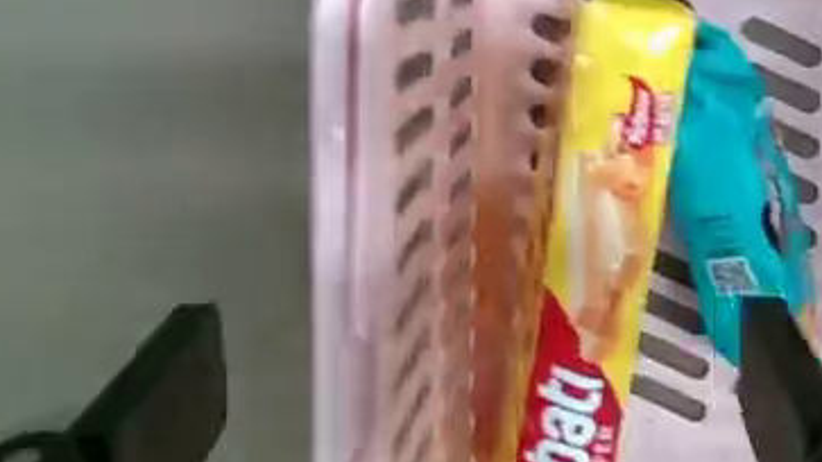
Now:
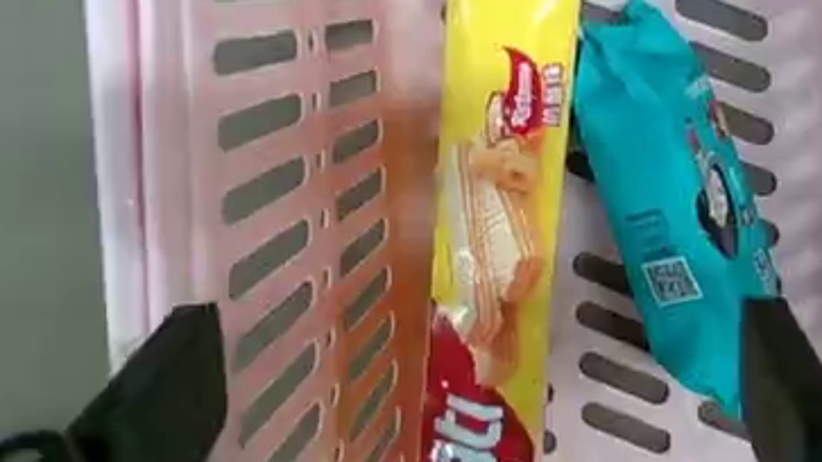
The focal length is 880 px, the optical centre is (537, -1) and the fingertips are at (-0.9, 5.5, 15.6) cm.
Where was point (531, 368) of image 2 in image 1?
[627, 346]
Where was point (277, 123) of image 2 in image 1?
[422, 129]
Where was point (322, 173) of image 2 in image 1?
[442, 173]
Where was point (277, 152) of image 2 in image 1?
[422, 155]
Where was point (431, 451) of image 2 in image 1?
[533, 412]
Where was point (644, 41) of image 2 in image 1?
[719, 64]
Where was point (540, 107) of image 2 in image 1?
[653, 128]
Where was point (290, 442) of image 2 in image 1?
[415, 402]
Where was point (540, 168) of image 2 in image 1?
[650, 180]
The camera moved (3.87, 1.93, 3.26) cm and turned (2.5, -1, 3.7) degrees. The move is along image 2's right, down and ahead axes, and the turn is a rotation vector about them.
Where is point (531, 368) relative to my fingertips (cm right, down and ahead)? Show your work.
Same point in image 1: (627, 346)
Lens distortion: small
Corrected for the turn = (627, 346) rotated by (-2.5, 1, -3.7) degrees = (668, 385)
Parallax in x = 668 - 531 = 137 px
Pixels from centre = 668 - 537 = 131 px
Depth = (focal length * move right - pixels from centre * move ahead) / parallax = (880 * 3.87 - 131 * 3.26) / 137 = (3405.6 - 427.06) / 137 = 2978.54 / 137 = 21.7 cm
Right of the camera = (x - centre x) * depth / focal length = (531 - 537) * 21.7 / 880 = -0.1 cm
Down from the camera = (y - centre y) * depth / focal length = (368 - (-1)) * 21.7 / 880 = 9.1 cm
From the fingertips = (right, down, depth) - fingertips = (-0.1, 9.1, 21.7) - (-0.9, 5.5, 15.6) = (0.8, 3.6, 6.1) cm
Between the fingers? no
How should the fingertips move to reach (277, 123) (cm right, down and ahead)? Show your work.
Same point in image 1: (422, 129)
Lens distortion: small
Corrected for the turn = (422, 129) rotated by (-2.5, 1, -3.7) degrees = (447, 175)
Parallax in x = 447 - 277 = 170 px
Pixels from centre = 447 - 537 = -90 px
Depth = (focal length * move right - pixels from centre * move ahead) / parallax = (880 * 3.87 - (-90) * 3.26) / 170 = (3405.6 - (-293.4)) / 170 = 3699 / 170 = 21.8 cm
Right of the camera = (x - centre x) * depth / focal length = (277 - 537) * 21.8 / 880 = -6.4 cm
Down from the camera = (y - centre y) * depth / focal length = (123 - (-1)) * 21.8 / 880 = 3.1 cm
From the fingertips = (right, down, depth) - fingertips = (-6.4, 3.1, 21.8) - (-0.9, 5.5, 15.6) = (-5.5, -2.4, 6.2) cm
Between the fingers? no
